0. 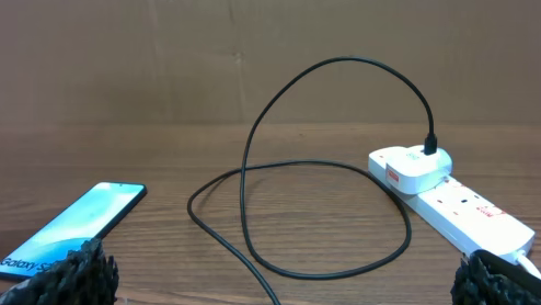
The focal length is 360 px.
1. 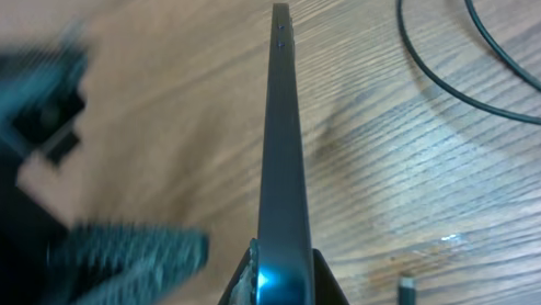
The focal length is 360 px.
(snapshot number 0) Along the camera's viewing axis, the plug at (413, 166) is 37 cm out.
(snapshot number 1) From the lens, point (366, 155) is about 28 cm away.
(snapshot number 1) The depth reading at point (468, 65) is 27 cm.
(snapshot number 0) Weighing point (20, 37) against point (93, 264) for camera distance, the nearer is point (93, 264).
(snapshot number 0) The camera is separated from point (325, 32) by 56 cm.
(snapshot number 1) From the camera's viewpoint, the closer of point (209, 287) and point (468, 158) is point (468, 158).
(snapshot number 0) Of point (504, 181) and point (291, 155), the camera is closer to point (504, 181).
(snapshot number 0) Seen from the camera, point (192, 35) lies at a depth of 60 cm.
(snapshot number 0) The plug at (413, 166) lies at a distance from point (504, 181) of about 14 cm.
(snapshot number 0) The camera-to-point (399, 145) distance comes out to 53 cm.
